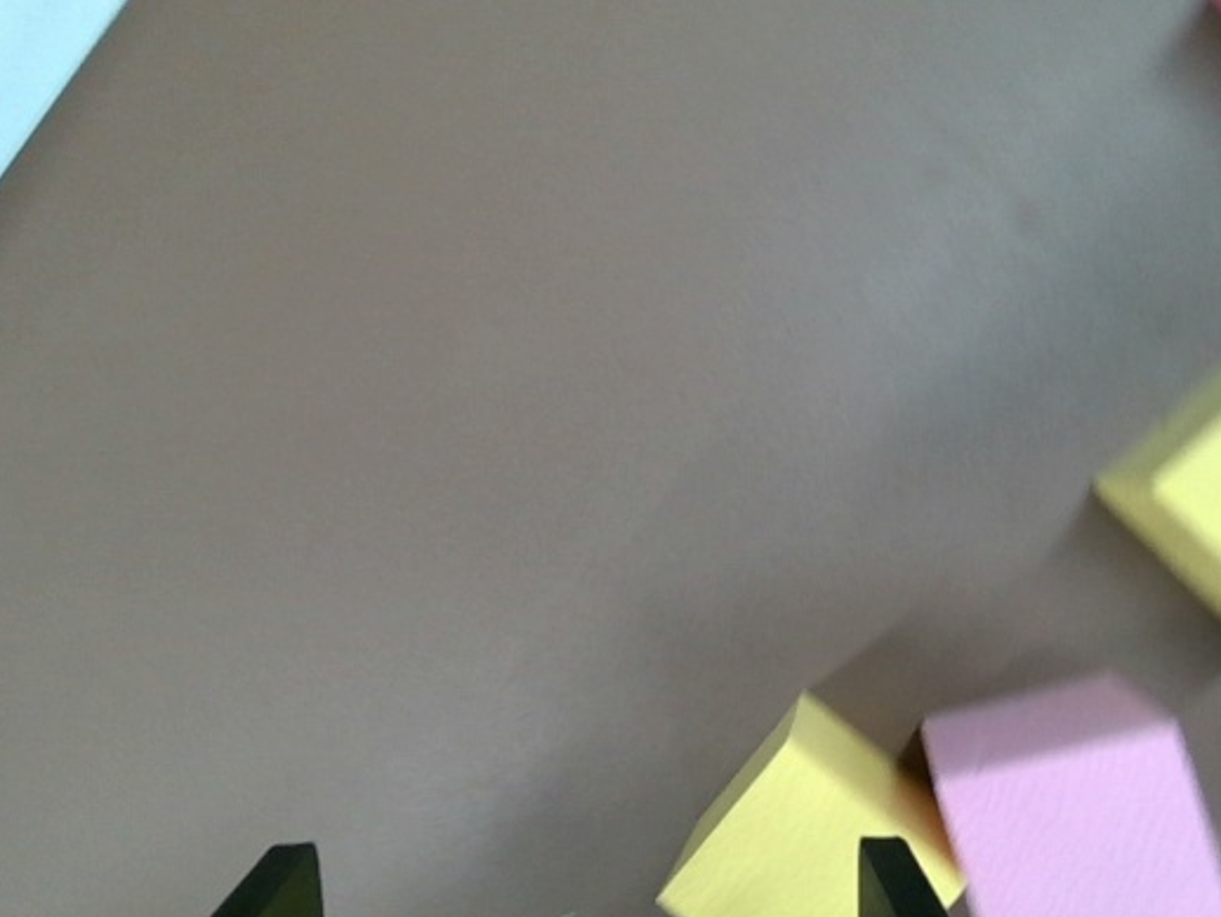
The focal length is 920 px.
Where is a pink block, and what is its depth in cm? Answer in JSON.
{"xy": [1066, 790], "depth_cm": 23.1}
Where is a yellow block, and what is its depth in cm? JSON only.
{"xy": [764, 878], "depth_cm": 25.0}
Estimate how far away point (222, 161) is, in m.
0.350
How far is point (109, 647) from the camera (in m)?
0.370
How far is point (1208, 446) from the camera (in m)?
0.224
